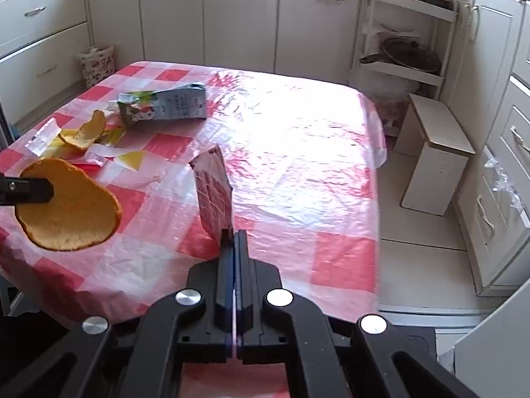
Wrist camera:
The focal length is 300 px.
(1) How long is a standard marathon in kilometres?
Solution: A standard marathon is about 42.2 kilometres long.
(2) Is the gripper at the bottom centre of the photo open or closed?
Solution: The gripper looks closed, with its fingers together.
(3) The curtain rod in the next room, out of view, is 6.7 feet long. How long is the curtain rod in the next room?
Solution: The curtain rod is 6.7 feet long.
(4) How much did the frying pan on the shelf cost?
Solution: I can't tell the pan's price from the photo.
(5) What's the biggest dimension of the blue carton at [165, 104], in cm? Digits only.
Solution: 12.3
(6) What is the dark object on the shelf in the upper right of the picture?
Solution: A frying pan
